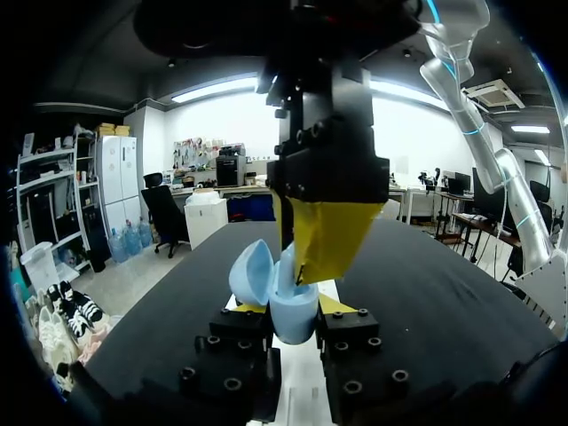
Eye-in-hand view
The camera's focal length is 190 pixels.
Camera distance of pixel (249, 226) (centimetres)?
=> 63.0 centimetres.
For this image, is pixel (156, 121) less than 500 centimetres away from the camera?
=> Yes.
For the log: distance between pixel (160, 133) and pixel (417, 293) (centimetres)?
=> 425.3 centimetres.
